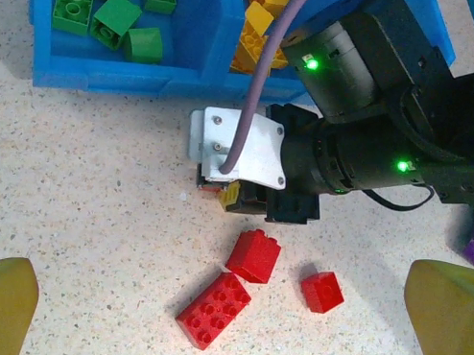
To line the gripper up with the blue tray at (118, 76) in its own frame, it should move 8.7 cm left and 2.1 cm down.
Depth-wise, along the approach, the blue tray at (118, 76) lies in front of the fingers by 23.9 cm.
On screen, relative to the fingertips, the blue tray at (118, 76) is higher.
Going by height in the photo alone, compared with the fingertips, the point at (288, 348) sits lower.
